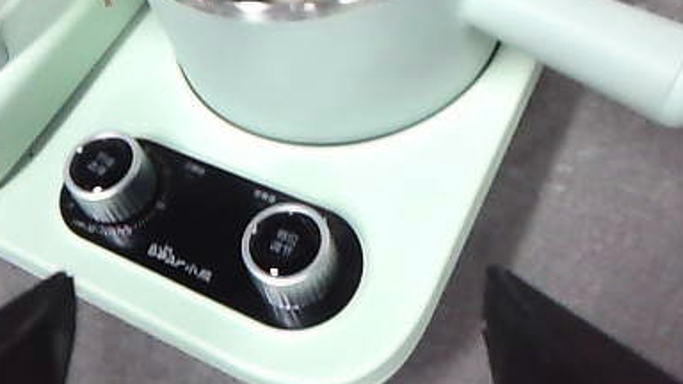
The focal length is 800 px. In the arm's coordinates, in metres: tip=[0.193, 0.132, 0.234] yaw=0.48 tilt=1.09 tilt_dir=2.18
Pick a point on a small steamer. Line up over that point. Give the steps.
Small steamer: at (351, 36)
Spot straight below the gripper: below the image
Gap right in the image ≈ 0.005 m
Gap up in the image ≈ 0.139 m
Image right, in the arm's axes = (cos(yaw), sin(yaw)) = (cos(0.48), sin(0.48)) = (0.887, 0.462)
Image up, in the arm's axes = (-sin(yaw), cos(yaw)) = (-0.462, 0.887)
Move = gap right * image right + gap up * image up = 0.005 * (0.887, 0.462) + 0.139 * (-0.462, 0.887) = (-0.060, 0.126) m
Goal = tip + move = (0.193, 0.132) + (-0.060, 0.126) = (0.133, 0.258) m
Length of the move = sqrt((-0.060)^2 + 0.126^2) = 0.140 m
Lined up before moving (within 0.02 m)? 0.140 >= 0.02, so no
